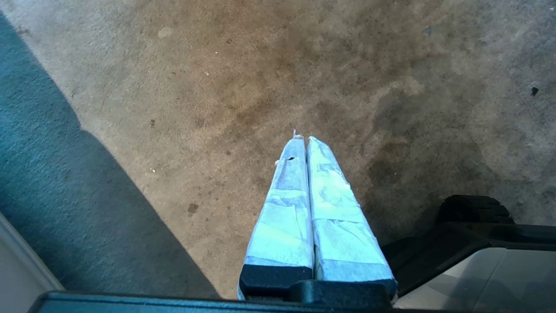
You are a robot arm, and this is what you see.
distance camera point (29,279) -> 43.8 cm
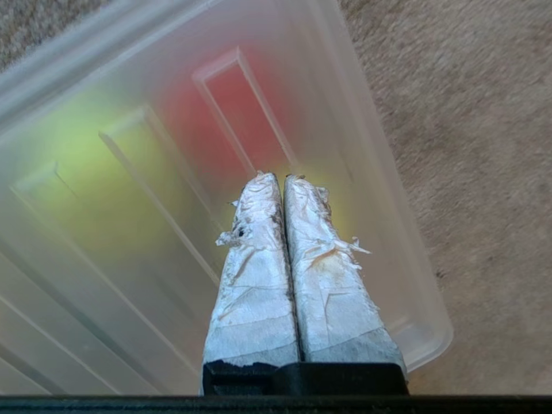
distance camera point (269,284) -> 9.0 cm
